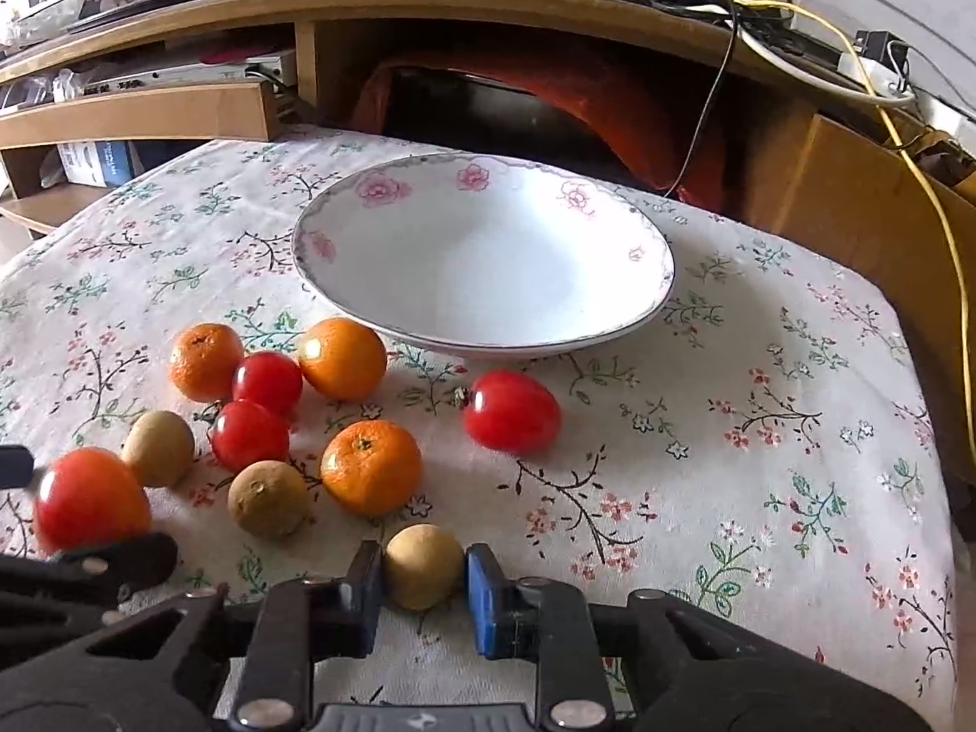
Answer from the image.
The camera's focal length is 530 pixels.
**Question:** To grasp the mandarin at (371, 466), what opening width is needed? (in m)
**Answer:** Around 0.031 m

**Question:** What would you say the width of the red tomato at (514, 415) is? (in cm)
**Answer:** Around 3.3 cm

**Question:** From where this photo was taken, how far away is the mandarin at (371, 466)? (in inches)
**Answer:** Around 6.5 in

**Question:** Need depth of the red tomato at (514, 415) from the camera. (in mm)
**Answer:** Around 180 mm

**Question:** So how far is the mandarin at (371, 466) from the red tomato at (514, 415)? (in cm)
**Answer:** Around 5.2 cm

